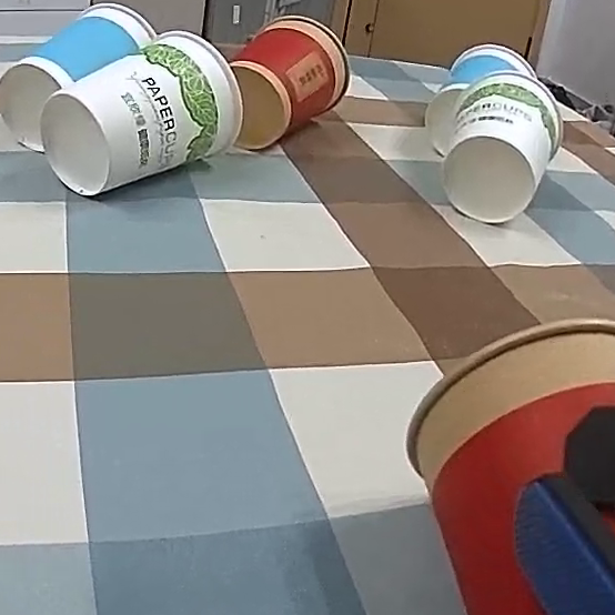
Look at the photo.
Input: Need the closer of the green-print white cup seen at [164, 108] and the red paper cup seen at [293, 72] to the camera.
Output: The green-print white cup
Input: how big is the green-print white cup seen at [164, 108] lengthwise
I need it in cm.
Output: 10.3 centimetres
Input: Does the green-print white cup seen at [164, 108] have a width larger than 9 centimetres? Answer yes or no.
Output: No
